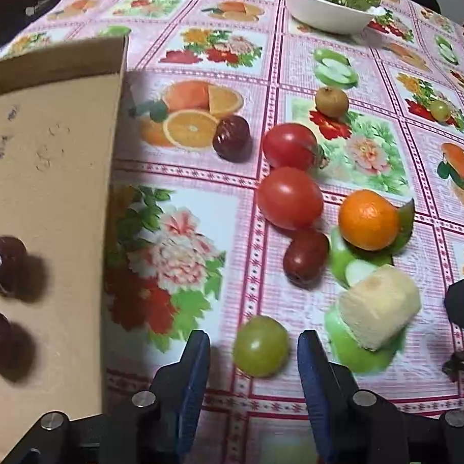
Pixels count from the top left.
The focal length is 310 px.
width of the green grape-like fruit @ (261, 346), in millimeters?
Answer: 24 mm wide.
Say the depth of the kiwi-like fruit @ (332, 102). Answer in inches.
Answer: Approximately 8.3 in.
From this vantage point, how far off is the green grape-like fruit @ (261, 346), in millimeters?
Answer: Somewhere near 120 mm.
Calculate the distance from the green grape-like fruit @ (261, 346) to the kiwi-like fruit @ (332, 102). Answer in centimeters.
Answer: 18.6 cm or so.
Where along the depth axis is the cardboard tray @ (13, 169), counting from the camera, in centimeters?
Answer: 15.4 cm, roughly.
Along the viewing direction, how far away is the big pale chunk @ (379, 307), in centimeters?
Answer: Looks like 12.6 cm.
